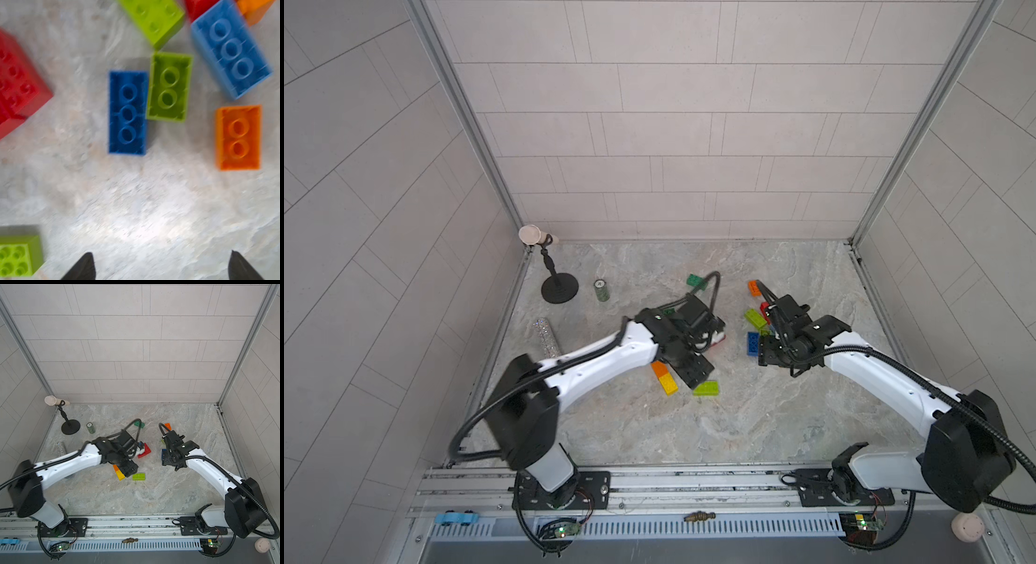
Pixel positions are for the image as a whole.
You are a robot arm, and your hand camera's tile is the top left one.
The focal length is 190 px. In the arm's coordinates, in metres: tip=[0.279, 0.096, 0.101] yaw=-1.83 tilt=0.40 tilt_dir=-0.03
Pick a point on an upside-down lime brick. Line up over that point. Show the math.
Upside-down lime brick: pixel (169, 87)
Spot straight below the gripper: (169, 201)
Error right in the image ≈ 0.001 m
Error up in the image ≈ 0.095 m
Image right, in the arm's axes = (cos(yaw), sin(yaw)) = (cos(-1.83), sin(-1.83)) = (-0.256, -0.967)
Image up, in the arm's axes = (-sin(yaw), cos(yaw)) = (0.967, -0.256)
Move = error right · image right + error up · image up = 0.001 · (-0.256, -0.967) + 0.095 · (0.967, -0.256) = (0.092, -0.025) m
Goal = tip + move = (0.279, 0.096) + (0.092, -0.025) = (0.371, 0.071) m
Distance to move = √(0.092² + (-0.025)²) = 0.095 m
Lined up to begin with (within 0.02 m)? 0.095 ≥ 0.02, so no
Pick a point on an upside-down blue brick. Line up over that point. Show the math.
Upside-down blue brick: pixel (128, 112)
Spot straight below the gripper: (169, 201)
Error right in the image ≈ -0.035 m
Error up in the image ≈ 0.078 m
Image right, in the arm's axes = (cos(yaw), sin(yaw)) = (cos(-1.83), sin(-1.83)) = (-0.256, -0.967)
Image up, in the arm's axes = (-sin(yaw), cos(yaw)) = (0.967, -0.256)
Move = error right · image right + error up · image up = -0.035 · (-0.256, -0.967) + 0.078 · (0.967, -0.256) = (0.084, 0.014) m
Goal = tip + move = (0.279, 0.096) + (0.084, 0.014) = (0.363, 0.110) m
Distance to move = √(0.084² + 0.014²) = 0.085 m
Lined up to begin with (within 0.02 m)? 0.085 ≥ 0.02, so no
